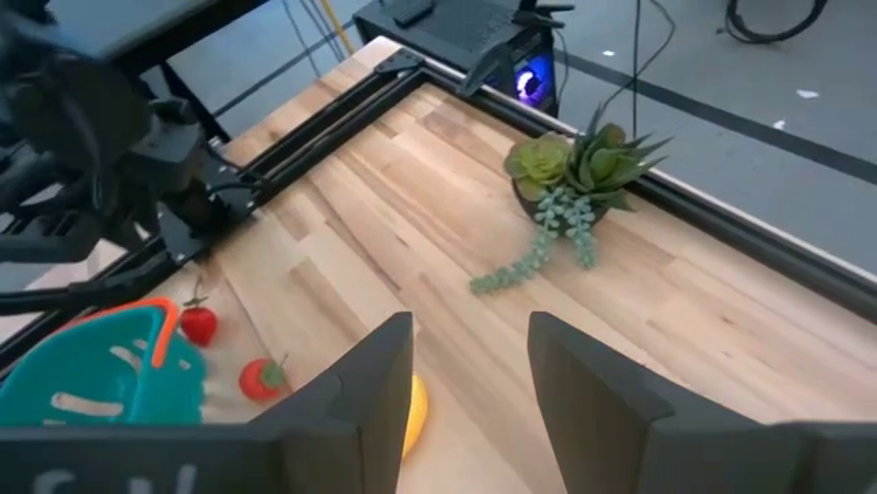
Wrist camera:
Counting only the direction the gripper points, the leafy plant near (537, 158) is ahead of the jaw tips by 321 mm.
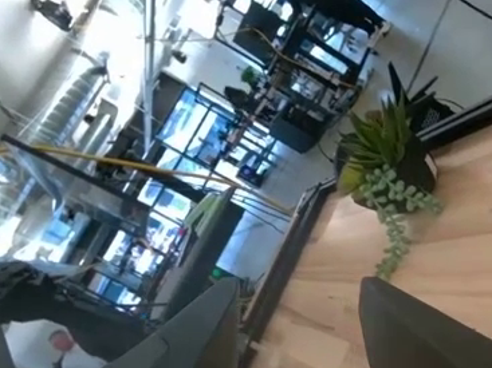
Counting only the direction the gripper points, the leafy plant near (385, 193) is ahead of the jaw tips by 347 mm.
